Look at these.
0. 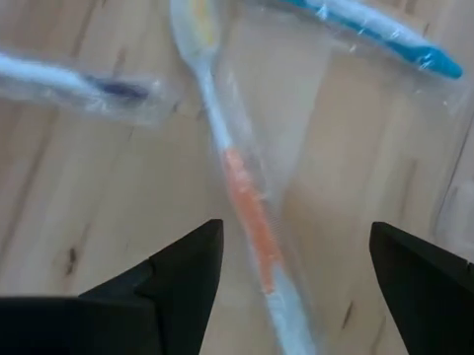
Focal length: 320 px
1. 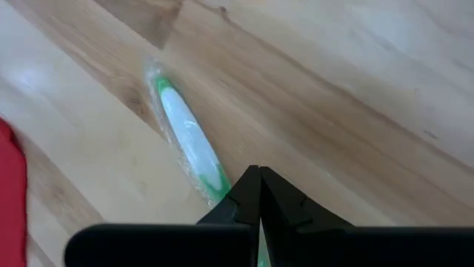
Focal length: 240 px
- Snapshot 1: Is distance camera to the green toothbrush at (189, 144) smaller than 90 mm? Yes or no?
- no
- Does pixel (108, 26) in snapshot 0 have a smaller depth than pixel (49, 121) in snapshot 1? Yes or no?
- yes
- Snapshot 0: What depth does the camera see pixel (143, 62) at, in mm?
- approx. 126 mm
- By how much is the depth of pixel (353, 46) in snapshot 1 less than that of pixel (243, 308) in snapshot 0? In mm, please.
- 27 mm
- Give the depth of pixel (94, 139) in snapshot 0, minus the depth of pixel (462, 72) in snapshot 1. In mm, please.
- 40 mm
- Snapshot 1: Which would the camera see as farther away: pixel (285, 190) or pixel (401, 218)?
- pixel (401, 218)
